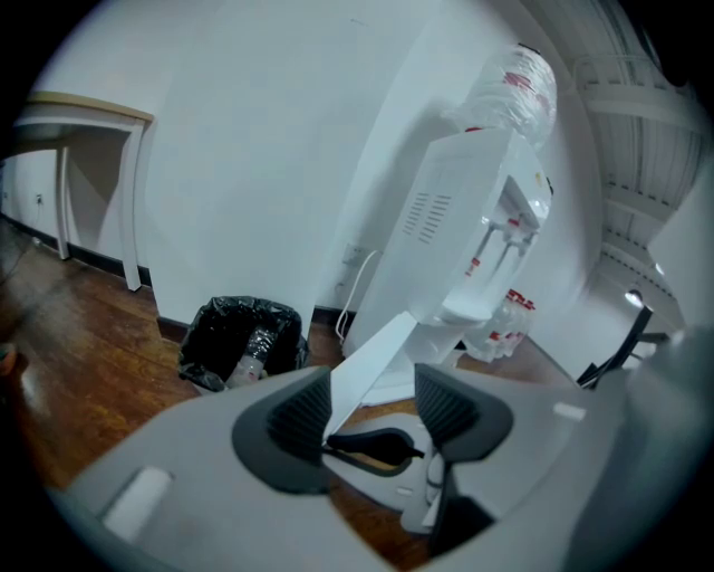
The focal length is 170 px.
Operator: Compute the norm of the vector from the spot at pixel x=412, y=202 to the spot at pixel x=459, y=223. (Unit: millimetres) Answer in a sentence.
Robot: distance from the spot at pixel x=412, y=202 to the spot at pixel x=459, y=223 is roughly 186 mm
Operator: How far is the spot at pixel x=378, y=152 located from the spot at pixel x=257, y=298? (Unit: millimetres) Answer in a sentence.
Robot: The vector from the spot at pixel x=378, y=152 to the spot at pixel x=257, y=298 has a length of 610 mm.
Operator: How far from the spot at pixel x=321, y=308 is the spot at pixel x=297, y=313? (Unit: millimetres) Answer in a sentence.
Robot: The direct distance between the spot at pixel x=297, y=313 and the spot at pixel x=321, y=308 works out to 362 mm.
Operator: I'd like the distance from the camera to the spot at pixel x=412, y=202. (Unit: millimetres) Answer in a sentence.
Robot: From where the picture was taken, the spot at pixel x=412, y=202 is about 427 mm away.
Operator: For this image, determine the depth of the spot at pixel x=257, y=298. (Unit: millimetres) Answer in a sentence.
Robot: The camera sees the spot at pixel x=257, y=298 at a depth of 365 mm.
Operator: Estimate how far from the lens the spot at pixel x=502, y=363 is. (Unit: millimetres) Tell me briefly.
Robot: The spot at pixel x=502, y=363 sits 974 mm from the camera.
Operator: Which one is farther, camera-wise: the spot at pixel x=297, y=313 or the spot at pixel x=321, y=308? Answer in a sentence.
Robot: For the spot at pixel x=297, y=313 versus the spot at pixel x=321, y=308, the deeper object is the spot at pixel x=321, y=308.
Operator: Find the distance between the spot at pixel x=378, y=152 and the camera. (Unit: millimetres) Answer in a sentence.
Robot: The camera is separated from the spot at pixel x=378, y=152 by 507 mm.
